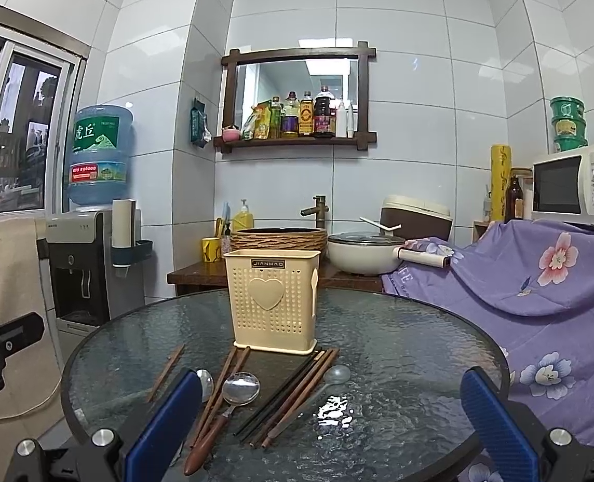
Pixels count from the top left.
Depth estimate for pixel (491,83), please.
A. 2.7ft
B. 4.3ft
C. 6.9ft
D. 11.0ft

B. 4.3ft

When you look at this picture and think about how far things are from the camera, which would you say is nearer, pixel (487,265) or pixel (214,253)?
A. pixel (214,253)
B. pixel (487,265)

B. pixel (487,265)

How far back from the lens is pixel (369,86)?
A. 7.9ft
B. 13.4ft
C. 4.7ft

C. 4.7ft

